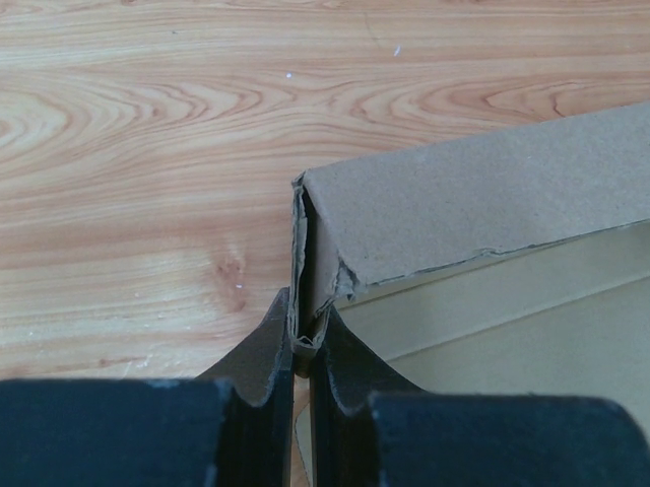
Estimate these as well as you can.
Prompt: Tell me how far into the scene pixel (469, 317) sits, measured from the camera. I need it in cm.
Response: about 21.1 centimeters

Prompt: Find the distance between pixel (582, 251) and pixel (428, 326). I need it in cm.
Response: about 9.1 centimeters

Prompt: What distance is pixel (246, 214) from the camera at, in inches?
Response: about 8.6 inches

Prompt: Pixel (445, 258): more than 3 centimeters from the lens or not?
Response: yep

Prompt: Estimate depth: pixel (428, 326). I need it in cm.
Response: about 20.8 centimeters

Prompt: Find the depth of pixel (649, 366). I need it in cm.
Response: about 21.4 centimeters

